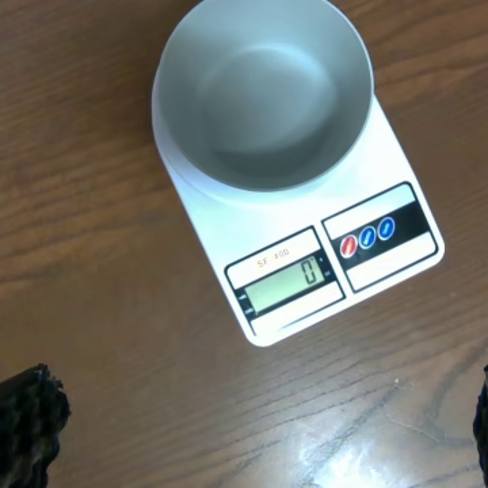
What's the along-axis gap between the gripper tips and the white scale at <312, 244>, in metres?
0.198 m

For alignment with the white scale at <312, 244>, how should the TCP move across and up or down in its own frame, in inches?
1.0 in to the right / 2.4 in down

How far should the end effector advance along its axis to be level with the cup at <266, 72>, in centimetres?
23.6 cm

